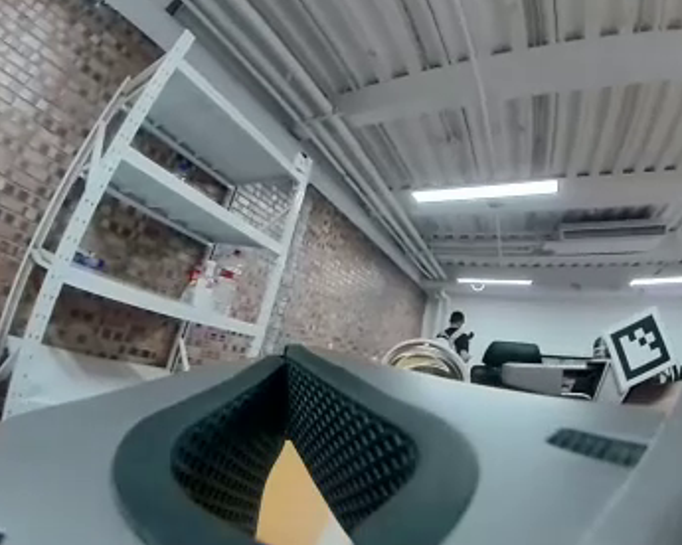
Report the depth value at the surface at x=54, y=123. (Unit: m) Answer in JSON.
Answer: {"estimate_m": 0.86}
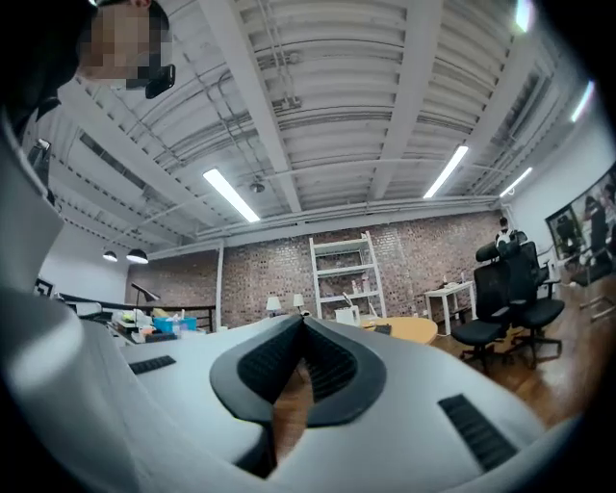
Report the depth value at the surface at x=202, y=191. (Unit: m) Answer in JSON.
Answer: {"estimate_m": 2.18}
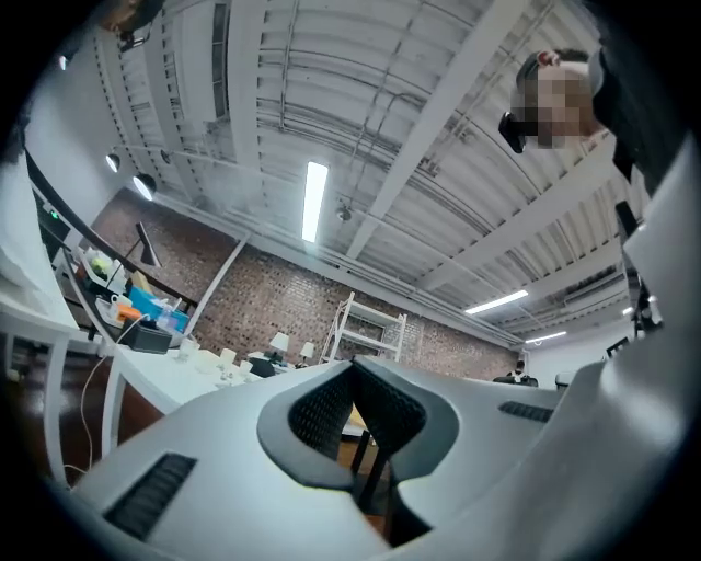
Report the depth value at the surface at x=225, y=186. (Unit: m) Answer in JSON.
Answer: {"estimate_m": 2.31}
